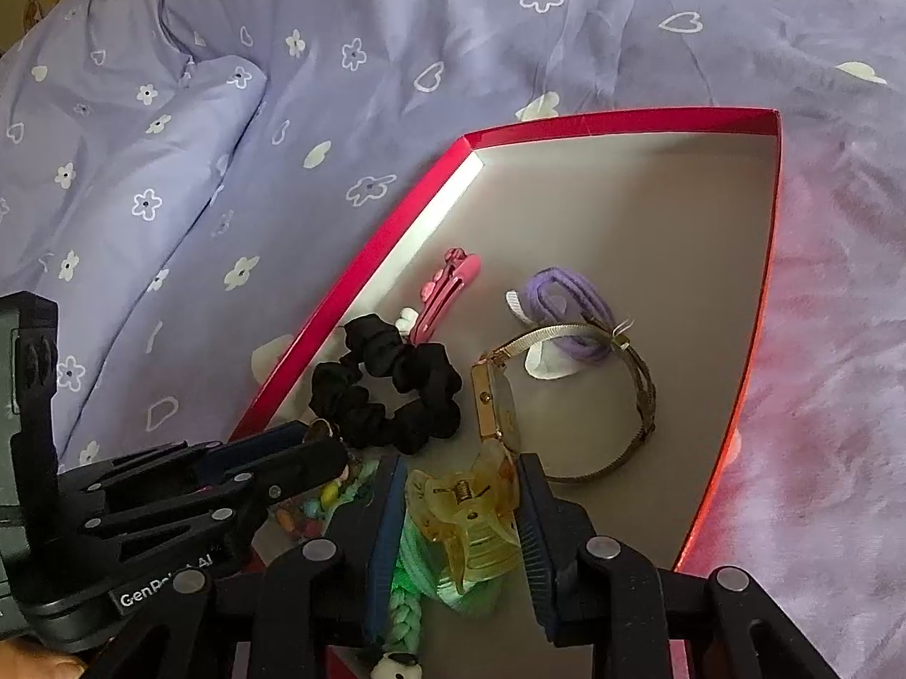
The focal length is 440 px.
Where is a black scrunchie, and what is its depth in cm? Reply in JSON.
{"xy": [376, 347], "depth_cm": 19.7}
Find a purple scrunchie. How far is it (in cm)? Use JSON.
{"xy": [544, 305], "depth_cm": 17.4}
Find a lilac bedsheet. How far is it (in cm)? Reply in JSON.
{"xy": [308, 39], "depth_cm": 45.8}
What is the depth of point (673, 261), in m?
0.166
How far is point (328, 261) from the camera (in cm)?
29.8
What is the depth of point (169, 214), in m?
0.491
